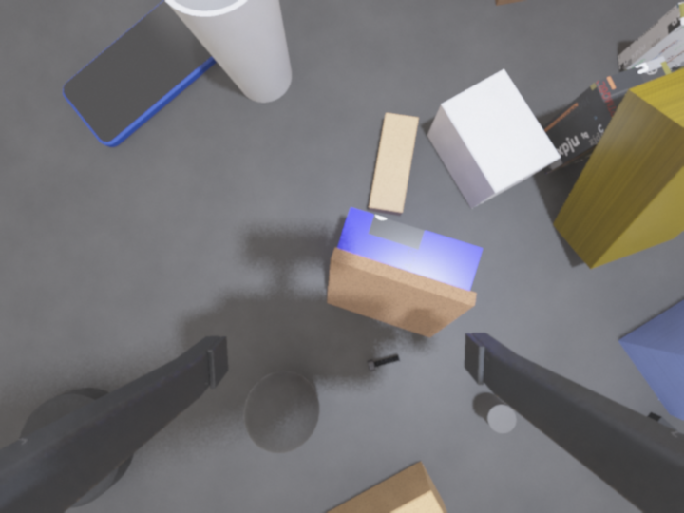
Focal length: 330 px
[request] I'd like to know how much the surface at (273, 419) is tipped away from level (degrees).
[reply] Around 9 degrees.
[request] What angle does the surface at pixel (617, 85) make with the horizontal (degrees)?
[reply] Around 0 degrees.
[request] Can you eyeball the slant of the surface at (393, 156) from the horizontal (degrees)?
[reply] Around 0 degrees.
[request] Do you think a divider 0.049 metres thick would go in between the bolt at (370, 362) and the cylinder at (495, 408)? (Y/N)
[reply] Y.
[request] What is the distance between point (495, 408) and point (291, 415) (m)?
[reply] Around 0.149 metres.
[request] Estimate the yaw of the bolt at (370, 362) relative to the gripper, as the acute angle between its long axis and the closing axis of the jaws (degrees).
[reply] Around 15 degrees.
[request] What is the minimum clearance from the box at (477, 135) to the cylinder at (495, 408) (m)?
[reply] Around 0.153 metres.
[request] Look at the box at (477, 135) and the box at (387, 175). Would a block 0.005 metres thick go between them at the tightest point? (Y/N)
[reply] Y.
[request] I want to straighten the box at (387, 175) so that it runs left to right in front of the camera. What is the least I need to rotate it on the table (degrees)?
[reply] Around 80 degrees.
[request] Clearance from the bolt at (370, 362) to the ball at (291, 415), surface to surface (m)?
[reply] Around 0.046 metres.
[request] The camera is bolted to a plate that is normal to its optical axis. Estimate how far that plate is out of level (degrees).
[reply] Around 6 degrees.
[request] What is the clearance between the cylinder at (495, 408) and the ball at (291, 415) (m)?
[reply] Around 0.125 metres.
